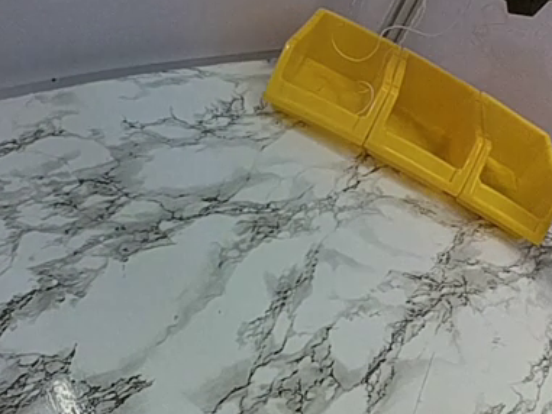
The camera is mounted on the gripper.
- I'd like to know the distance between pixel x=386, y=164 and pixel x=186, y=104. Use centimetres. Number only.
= 23.4
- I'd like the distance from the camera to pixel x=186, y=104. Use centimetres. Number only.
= 50.8
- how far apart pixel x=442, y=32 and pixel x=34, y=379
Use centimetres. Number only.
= 72.9
